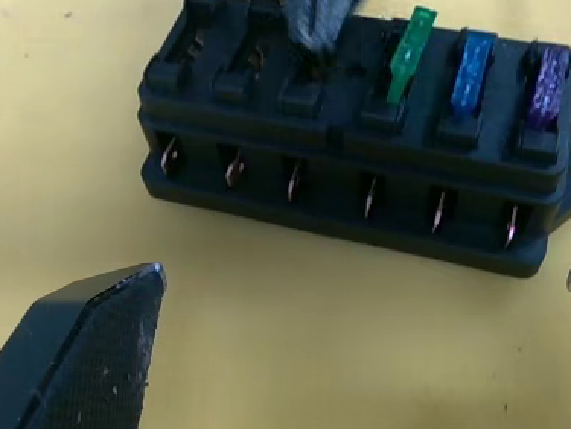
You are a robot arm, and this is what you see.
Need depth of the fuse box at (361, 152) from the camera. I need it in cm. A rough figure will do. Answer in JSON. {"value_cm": 13}
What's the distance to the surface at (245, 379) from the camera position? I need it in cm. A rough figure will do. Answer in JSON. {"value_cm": 13}
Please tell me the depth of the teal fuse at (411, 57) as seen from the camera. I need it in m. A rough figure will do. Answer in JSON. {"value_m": 0.13}
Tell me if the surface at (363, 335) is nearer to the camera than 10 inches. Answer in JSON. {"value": true}
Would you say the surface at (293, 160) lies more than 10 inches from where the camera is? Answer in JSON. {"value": false}
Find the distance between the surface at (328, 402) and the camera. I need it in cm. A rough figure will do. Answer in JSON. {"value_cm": 12}
